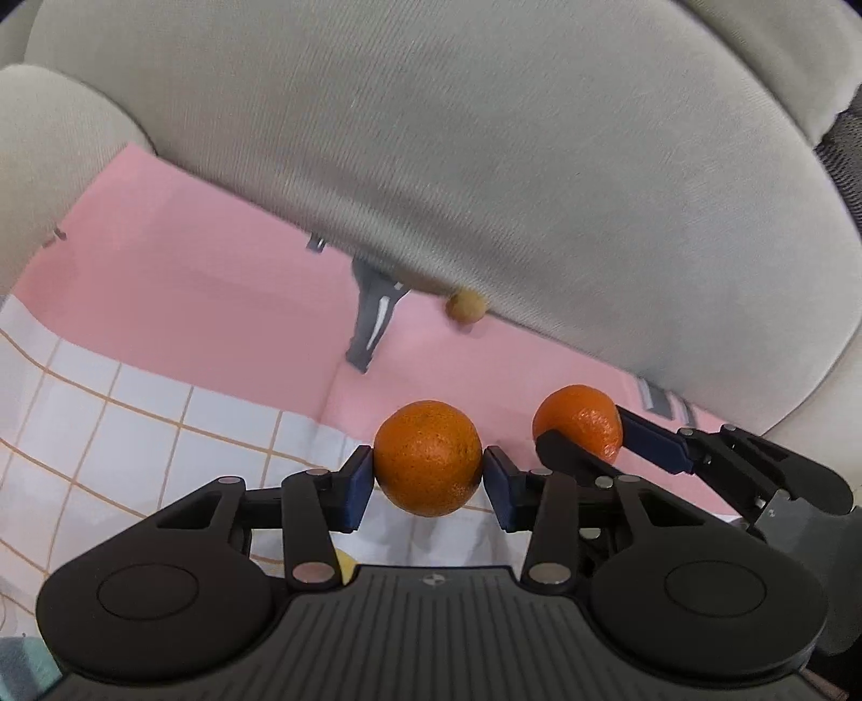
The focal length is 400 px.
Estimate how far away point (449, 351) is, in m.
0.26
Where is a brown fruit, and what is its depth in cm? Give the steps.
Location: (426, 446)
Edges: (427, 400), (427, 516)
Apparent span = 516 - 400 = 116 px
Actual span ≈ 4.1 cm
Depth = focal length · actual span / apparent span = 400 · 4.1 / 116 = 14.1 cm
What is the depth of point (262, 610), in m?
0.05
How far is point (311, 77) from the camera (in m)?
0.19
